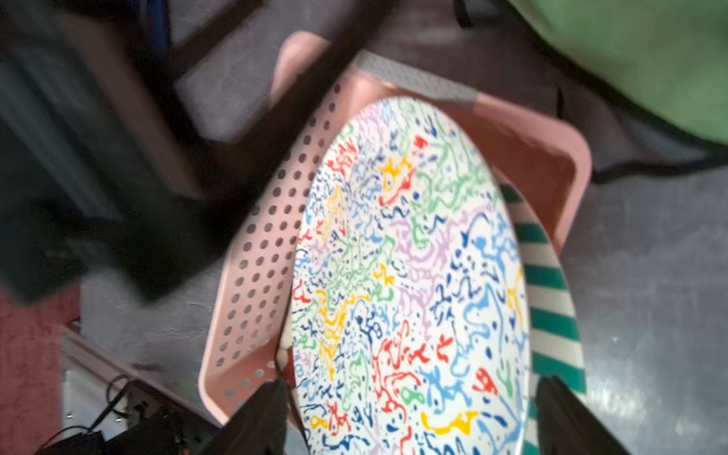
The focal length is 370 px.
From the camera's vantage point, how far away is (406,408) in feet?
0.695

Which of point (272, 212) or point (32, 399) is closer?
point (272, 212)

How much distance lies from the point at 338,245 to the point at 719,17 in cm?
26.4

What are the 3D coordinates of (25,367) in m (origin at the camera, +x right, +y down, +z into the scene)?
(-0.524, 0.200, 0.661)

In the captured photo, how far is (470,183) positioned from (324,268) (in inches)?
6.25

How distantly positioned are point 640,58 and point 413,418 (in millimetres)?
228

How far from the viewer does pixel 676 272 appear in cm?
20.9

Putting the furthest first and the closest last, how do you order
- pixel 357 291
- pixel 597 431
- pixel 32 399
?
pixel 32 399 → pixel 357 291 → pixel 597 431

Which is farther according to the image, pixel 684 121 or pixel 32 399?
pixel 32 399

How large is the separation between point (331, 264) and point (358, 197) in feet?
0.187

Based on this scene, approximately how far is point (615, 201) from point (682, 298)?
6.7cm

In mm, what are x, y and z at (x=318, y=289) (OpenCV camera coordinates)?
(-34, 44, 300)

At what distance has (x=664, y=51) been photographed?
181 millimetres

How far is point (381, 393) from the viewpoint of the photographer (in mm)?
233

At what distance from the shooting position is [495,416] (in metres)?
0.153

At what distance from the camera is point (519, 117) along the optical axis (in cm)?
17.5

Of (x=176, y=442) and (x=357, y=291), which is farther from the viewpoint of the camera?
(x=176, y=442)

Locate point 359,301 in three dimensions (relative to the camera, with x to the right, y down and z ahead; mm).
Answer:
(-1, 46, 256)

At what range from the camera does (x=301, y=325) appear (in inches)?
12.46

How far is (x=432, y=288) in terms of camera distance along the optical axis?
0.193 m

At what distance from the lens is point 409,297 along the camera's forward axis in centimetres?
21.0

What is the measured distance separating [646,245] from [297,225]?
11.03 inches

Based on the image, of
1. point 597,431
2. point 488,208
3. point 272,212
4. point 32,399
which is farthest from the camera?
point 32,399
